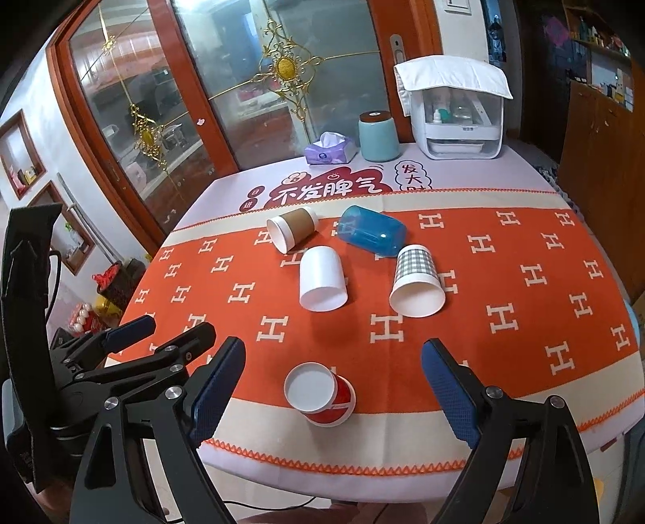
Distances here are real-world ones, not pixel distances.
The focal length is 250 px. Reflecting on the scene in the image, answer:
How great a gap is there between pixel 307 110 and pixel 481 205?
639 millimetres

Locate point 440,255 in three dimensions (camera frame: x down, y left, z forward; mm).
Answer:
(-35, -186, 397)

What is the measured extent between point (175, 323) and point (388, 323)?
0.42m

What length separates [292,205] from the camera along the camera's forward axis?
23.57 inches

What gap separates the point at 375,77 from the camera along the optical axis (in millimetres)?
604

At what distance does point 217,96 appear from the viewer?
645 mm

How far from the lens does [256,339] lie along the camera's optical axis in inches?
14.74

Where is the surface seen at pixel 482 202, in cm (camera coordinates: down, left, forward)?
(-16.3, -33.4, 46.1)

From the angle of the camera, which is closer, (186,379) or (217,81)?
(186,379)

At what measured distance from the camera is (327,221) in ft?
1.72

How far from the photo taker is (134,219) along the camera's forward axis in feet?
3.43

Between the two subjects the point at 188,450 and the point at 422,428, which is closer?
the point at 188,450

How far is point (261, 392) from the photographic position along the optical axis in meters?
0.32

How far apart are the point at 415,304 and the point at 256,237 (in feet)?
1.25

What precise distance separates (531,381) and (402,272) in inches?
9.62

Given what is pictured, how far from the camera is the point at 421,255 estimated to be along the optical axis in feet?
1.09

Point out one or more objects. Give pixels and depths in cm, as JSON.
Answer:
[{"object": "red paper cup", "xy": [323, 393], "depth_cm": 22.7}]

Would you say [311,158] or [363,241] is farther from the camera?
[311,158]
